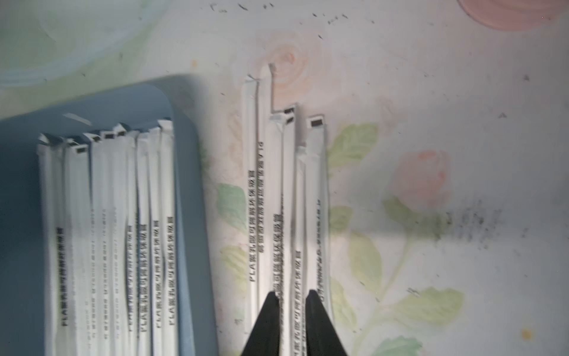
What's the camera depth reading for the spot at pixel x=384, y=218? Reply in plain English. Approximately 0.165 meters.
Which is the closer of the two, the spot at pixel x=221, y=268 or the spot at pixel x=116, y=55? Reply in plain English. The spot at pixel x=221, y=268, I think.
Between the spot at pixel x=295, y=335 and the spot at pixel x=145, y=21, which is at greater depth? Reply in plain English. The spot at pixel x=145, y=21 is further away.
